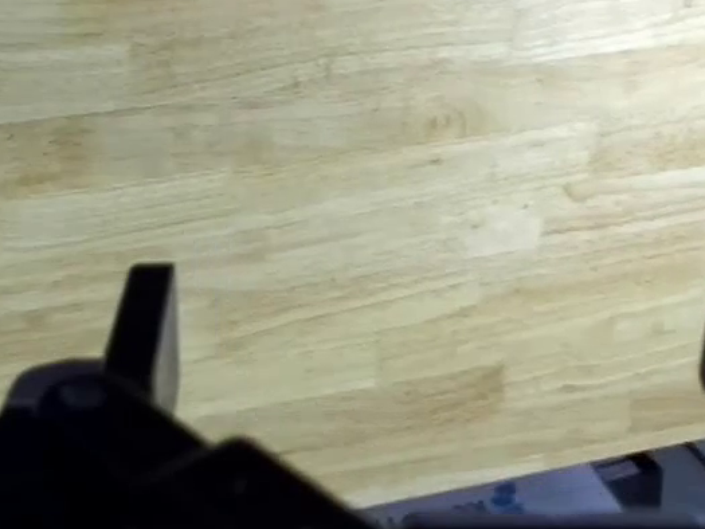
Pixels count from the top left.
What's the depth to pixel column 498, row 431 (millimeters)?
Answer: It's about 870 mm away.
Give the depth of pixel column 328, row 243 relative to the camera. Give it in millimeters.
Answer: Close to 733 mm.
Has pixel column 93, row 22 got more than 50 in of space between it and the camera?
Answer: no
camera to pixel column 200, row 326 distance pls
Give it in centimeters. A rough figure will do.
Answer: Estimated at 73 cm.
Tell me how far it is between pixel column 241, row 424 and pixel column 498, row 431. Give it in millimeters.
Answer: My estimate is 230 mm.
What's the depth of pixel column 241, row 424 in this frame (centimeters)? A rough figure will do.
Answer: About 78 cm from the camera.
